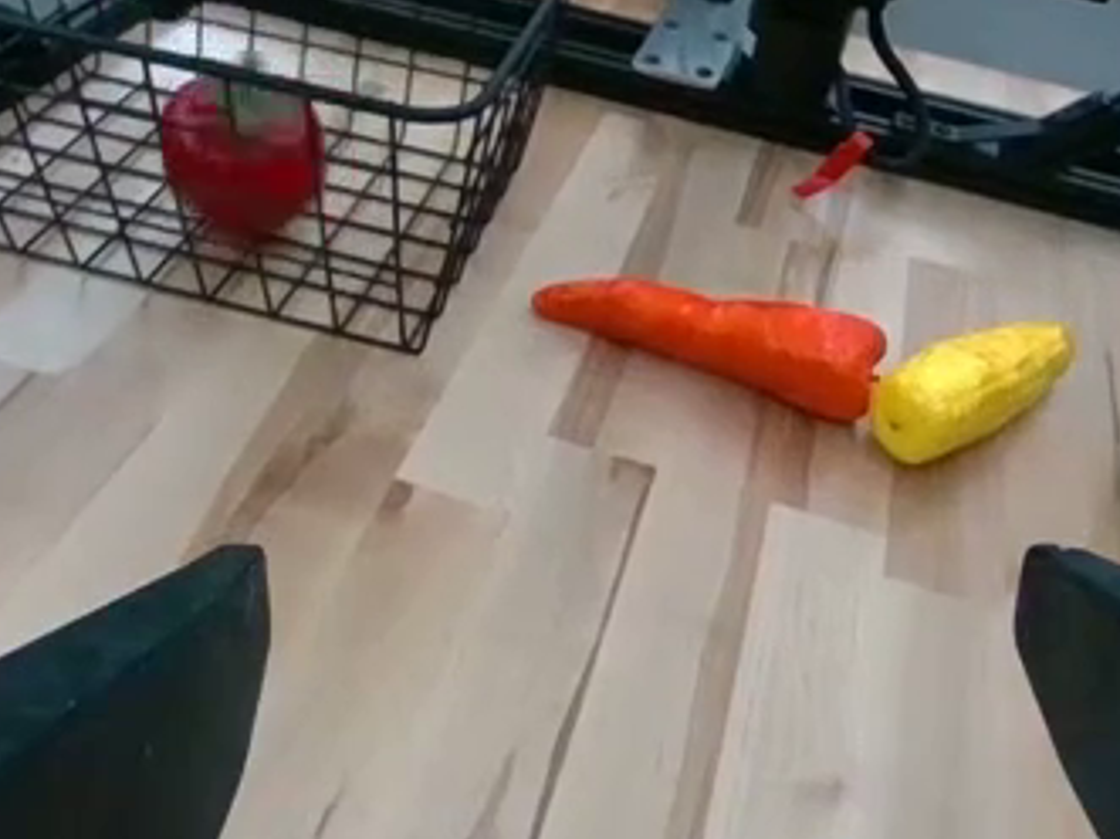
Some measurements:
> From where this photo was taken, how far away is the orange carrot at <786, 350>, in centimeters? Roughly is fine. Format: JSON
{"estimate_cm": 43}
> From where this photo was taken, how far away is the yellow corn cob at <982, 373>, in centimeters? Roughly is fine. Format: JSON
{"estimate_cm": 42}
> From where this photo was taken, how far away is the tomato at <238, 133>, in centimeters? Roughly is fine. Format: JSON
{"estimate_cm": 44}
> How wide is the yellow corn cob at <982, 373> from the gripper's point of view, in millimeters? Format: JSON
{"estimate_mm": 40}
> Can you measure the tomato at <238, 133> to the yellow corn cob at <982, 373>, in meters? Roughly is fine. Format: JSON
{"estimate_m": 0.31}
